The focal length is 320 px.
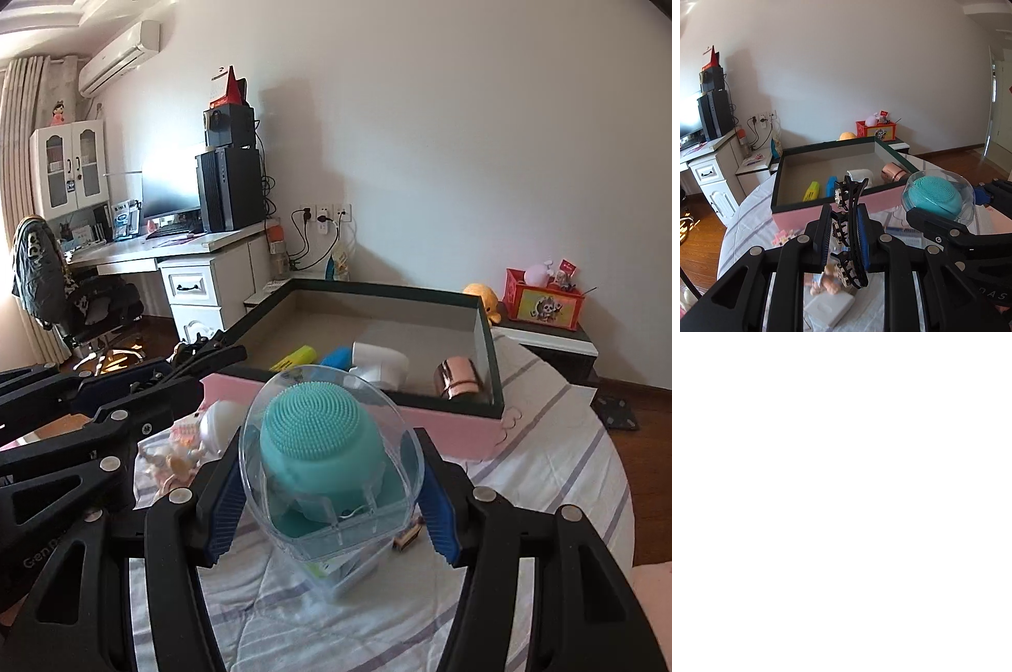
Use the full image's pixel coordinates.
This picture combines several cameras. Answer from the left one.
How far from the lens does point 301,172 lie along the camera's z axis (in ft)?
4.447

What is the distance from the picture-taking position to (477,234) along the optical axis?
4.085 ft

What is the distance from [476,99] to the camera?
972 mm

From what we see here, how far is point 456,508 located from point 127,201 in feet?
7.905

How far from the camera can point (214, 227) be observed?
4.083 ft

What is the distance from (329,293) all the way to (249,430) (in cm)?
37.5

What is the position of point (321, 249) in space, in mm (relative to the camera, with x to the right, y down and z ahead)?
(-66, -410, 1475)

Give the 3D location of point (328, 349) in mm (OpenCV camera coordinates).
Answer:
(-9, 17, 390)

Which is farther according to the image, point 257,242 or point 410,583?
point 257,242

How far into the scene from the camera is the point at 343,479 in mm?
85

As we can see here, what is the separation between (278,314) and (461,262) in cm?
113.6

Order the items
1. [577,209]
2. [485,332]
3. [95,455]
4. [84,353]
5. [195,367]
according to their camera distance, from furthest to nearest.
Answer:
[84,353]
[577,209]
[485,332]
[195,367]
[95,455]

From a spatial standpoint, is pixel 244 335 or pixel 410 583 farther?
pixel 244 335

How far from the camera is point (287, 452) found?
0.091 metres

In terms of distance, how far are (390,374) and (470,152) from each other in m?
1.266

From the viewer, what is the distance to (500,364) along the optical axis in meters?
0.352

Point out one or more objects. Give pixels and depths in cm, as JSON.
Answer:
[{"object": "office chair", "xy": [77, 305], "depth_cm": 127.5}, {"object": "rose-gold cylinder", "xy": [457, 381], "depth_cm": 25.9}, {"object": "white bottle", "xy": [219, 422], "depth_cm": 20.2}, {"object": "red box", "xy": [543, 303], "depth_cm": 107.3}, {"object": "open box", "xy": [485, 331], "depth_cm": 33.1}, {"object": "teal silicone face brush", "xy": [323, 445], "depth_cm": 9.1}]

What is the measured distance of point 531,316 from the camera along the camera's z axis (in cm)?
111.2
